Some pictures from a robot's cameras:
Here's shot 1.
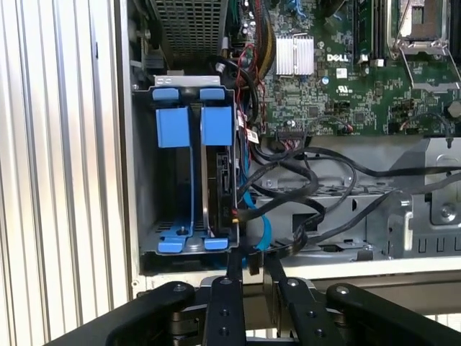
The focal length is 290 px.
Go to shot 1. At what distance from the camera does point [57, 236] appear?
Looks like 33.2 cm.
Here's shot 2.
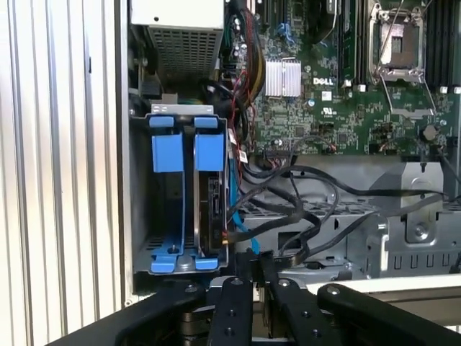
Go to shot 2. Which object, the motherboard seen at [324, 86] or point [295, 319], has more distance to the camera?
That's the motherboard seen at [324, 86].
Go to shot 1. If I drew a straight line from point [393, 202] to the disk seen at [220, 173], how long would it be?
That's roughly 14.1 cm.
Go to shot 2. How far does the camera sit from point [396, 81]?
Approximately 37.4 cm.
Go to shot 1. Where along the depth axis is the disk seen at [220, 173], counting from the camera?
20.5 cm or so.
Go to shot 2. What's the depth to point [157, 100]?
Looks like 24.4 cm.
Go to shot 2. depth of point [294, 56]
It's about 35.1 cm away.
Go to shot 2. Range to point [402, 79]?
I'd estimate 36.4 cm.
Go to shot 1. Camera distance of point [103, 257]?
33.9 cm from the camera.
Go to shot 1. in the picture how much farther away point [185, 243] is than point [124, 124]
About 3.1 cm.
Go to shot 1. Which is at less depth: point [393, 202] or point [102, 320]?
Point [102, 320].
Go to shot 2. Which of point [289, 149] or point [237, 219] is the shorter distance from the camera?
Point [237, 219] is closer.
